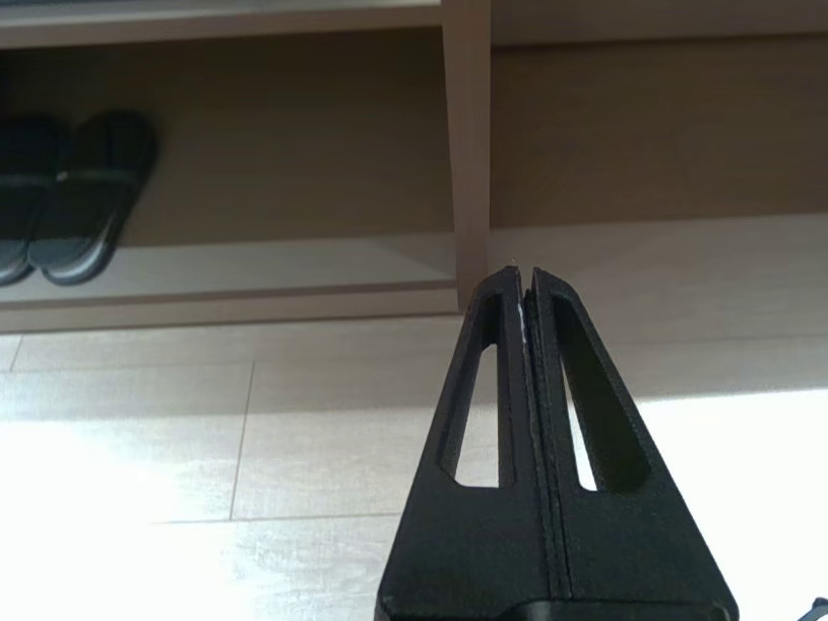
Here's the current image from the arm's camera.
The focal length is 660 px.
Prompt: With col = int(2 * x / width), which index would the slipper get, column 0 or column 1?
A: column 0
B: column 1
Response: A

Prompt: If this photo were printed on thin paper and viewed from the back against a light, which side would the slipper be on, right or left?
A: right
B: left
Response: A

